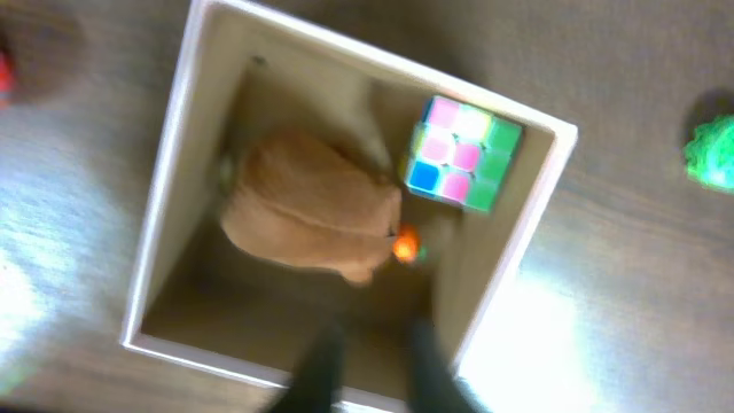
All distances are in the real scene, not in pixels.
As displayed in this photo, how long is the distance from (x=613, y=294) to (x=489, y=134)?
0.209 meters

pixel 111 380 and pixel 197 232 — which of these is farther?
pixel 111 380

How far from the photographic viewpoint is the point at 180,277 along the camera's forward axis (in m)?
0.267

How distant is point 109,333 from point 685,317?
500 mm

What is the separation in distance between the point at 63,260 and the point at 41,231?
0.090 ft

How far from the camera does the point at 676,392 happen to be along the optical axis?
348mm

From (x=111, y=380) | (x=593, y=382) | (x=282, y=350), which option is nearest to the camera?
(x=282, y=350)

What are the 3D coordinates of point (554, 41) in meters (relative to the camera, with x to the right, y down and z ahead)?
(0.139, -0.119, 0.268)

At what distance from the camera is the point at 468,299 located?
9.01 inches

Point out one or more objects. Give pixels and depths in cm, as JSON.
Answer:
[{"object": "cube", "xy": [461, 154], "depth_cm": 22.7}, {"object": "plush", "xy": [310, 207], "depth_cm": 21.0}]

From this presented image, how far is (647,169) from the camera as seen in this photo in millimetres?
294

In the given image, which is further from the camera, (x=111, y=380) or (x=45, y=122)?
(x=111, y=380)

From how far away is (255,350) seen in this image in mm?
239

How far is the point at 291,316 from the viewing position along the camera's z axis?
294 mm

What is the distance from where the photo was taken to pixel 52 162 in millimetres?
273

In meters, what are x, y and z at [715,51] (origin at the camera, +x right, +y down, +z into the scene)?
(0.260, -0.114, 0.274)

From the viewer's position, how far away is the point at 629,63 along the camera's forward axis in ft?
0.898

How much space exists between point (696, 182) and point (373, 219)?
275 millimetres
